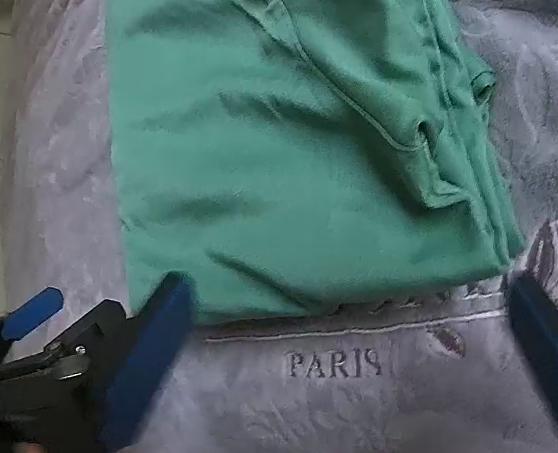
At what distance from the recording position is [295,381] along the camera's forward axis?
0.763 feet

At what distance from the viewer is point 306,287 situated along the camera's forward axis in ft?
0.616

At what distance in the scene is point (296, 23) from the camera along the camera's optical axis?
187 mm

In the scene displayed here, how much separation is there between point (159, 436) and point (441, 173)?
343 mm

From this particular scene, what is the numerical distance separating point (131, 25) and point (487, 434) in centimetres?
34.8

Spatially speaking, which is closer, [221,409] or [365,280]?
[365,280]

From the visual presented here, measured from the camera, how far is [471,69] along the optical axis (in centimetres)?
15.8

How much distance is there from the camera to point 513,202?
0.160 meters

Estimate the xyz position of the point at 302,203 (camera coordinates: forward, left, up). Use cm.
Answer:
(19.3, -1.1, 1.0)

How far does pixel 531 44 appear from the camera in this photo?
14.5 cm

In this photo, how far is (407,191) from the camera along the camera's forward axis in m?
0.156

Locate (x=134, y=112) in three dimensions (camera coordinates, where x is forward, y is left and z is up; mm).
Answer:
(289, 106, 78)

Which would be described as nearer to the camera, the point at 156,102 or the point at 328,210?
the point at 328,210

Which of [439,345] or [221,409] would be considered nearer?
[439,345]

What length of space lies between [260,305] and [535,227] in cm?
13.4

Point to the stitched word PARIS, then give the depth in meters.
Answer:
(334, 362), 0.211 meters

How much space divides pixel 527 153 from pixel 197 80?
0.612 feet

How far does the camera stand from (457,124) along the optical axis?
15.5cm
